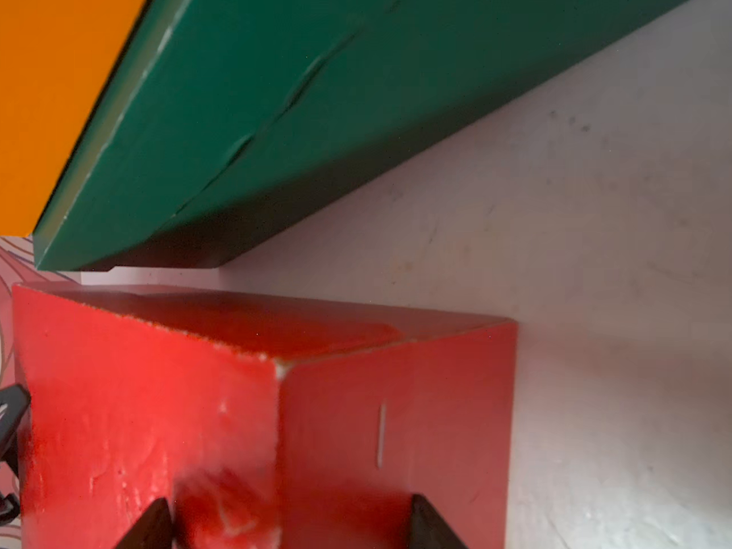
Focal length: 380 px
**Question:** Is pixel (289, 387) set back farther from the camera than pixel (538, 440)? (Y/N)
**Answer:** N

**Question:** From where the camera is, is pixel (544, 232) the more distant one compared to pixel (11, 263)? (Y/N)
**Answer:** N

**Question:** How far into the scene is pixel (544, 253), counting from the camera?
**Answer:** 15.2 centimeters

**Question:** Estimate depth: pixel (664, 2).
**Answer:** 12.8 centimeters

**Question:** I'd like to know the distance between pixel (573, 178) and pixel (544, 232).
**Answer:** 1.8 centimeters

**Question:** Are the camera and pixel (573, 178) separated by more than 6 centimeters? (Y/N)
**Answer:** Y

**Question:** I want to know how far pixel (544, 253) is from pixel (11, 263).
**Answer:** 67.0 centimeters

